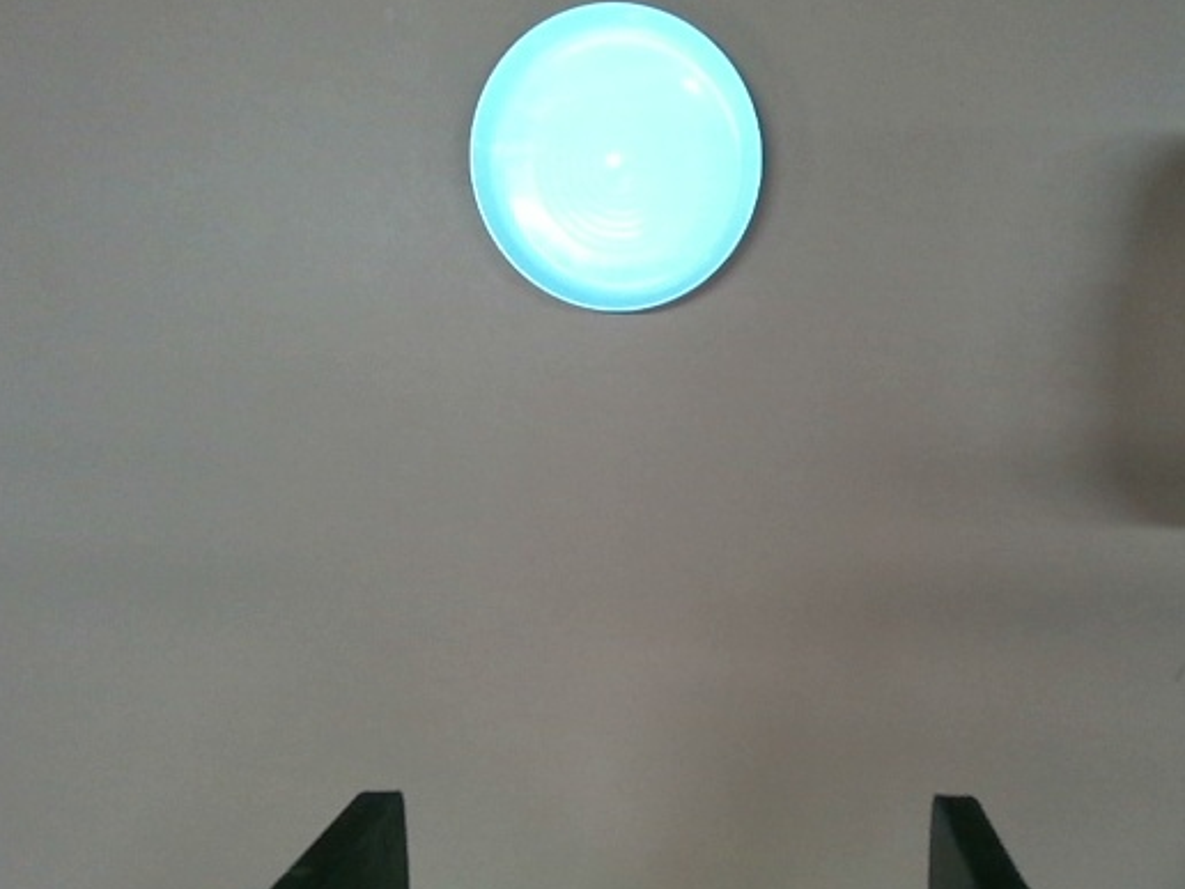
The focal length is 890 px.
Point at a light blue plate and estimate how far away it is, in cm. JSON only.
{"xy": [616, 141], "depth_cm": 56.9}
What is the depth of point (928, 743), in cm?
65.9
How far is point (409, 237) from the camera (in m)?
0.59
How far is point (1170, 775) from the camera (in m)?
0.66
